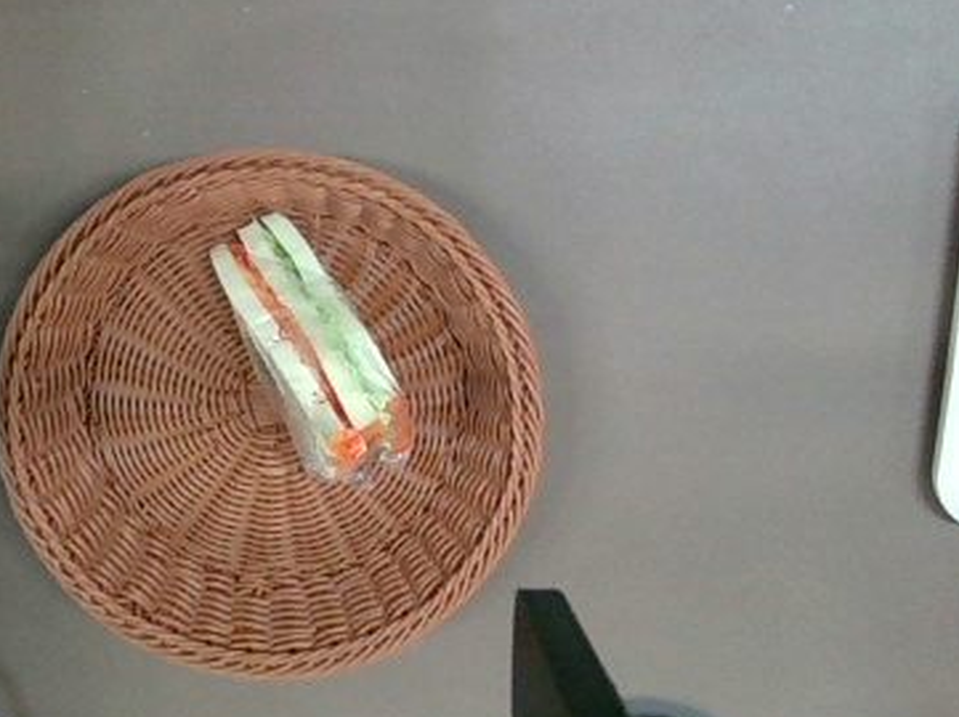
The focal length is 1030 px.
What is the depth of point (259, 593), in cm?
59.8
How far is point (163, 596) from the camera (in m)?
0.582
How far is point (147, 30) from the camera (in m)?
0.585
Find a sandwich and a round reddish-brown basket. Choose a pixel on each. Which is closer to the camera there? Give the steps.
Sandwich: pixel (314, 349), depth ≈ 50.9 cm
Round reddish-brown basket: pixel (150, 439), depth ≈ 59.8 cm
Depths: 50.9 < 59.8
Closer: sandwich
